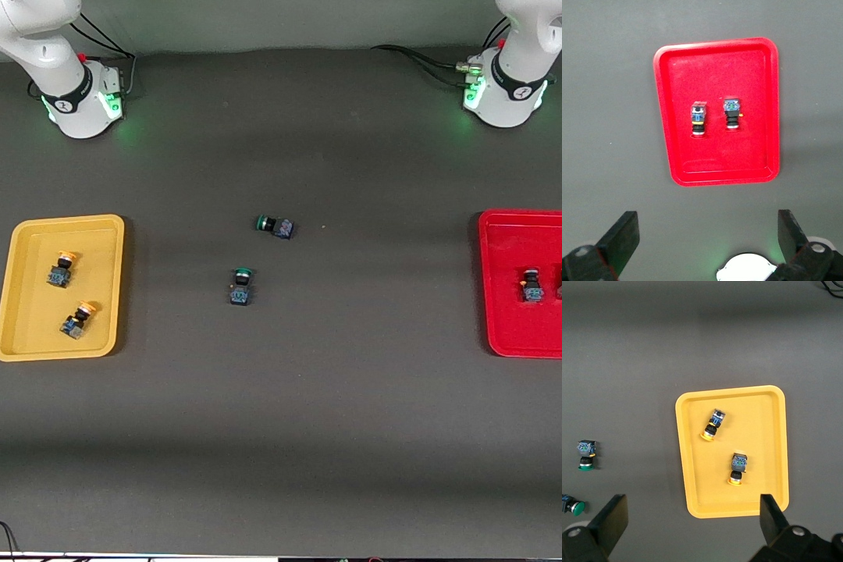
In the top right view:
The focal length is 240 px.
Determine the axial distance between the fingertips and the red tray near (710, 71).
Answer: ~39 centimetres
